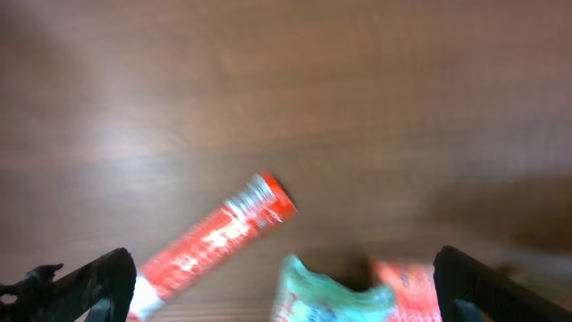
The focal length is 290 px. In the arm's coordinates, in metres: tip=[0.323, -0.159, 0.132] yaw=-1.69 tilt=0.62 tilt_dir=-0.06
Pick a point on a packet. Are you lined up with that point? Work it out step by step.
Packet: at (315, 300)
Where the gripper would land if it went straight down: (292, 231)
Gap right in the image ≈ 0.017 m
Gap up in the image ≈ -0.045 m
Image right, in the arm's axes = (cos(yaw), sin(yaw)) = (cos(-1.69), sin(-1.69)) = (-0.119, -0.993)
Image up, in the arm's axes = (-sin(yaw), cos(yaw)) = (0.993, -0.119)
Move = gap right · image right + gap up · image up = 0.017 · (-0.119, -0.993) + (-0.045) · (0.993, -0.119) = (-0.047, -0.012) m
Goal = tip + move = (0.323, -0.159) + (-0.047, -0.012) = (0.276, -0.171) m
Distance to move = √((-0.047)² + (-0.012)²) = 0.049 m
Lined up (within 0.02 m)? 0.049 ≥ 0.02, so no
